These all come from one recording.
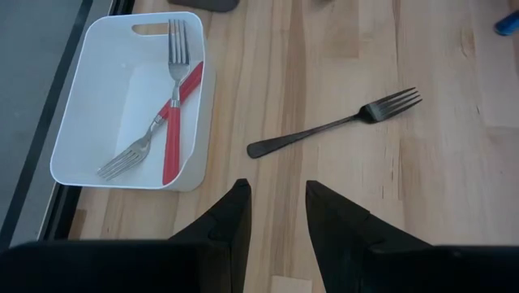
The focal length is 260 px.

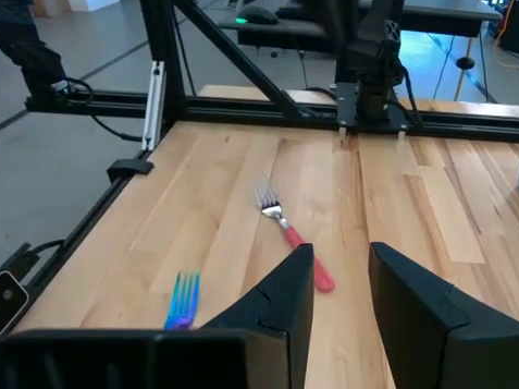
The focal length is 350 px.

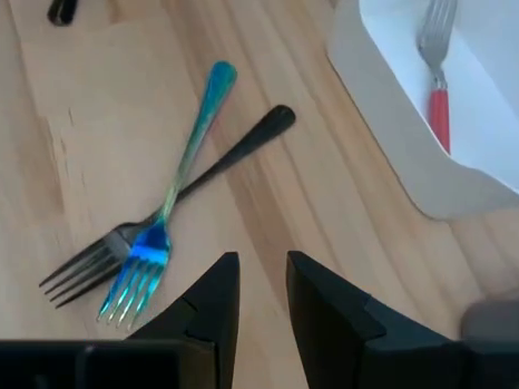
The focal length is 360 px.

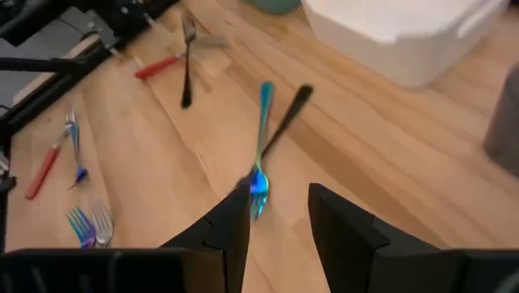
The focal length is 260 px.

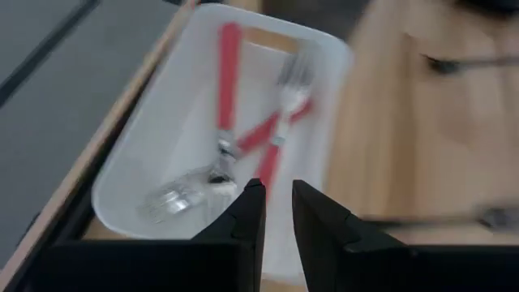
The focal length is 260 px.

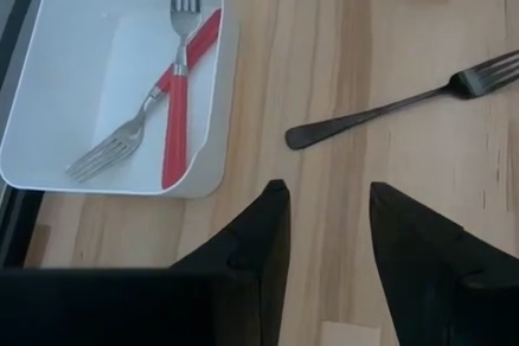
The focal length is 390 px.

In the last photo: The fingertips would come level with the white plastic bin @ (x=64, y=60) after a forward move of 8.4 inches.
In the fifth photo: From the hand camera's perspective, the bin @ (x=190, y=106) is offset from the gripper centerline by 0.3 inches up.
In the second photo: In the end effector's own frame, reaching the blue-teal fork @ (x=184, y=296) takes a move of 5.4 inches left, 6.3 inches down and 7.6 inches forward.
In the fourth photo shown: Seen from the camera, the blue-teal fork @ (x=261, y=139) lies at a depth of 12.8 inches.
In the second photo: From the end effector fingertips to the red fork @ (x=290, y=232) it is 12.5 inches.
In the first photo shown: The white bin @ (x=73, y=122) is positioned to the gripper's left.
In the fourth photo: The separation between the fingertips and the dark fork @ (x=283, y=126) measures 8.6 inches.
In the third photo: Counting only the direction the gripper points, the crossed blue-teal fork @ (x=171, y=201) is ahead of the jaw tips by 5.2 inches.
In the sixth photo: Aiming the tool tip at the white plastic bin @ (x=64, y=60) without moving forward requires 8.1 inches left and 0.3 inches up.
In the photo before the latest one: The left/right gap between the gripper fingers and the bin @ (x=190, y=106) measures 3.1 inches left.
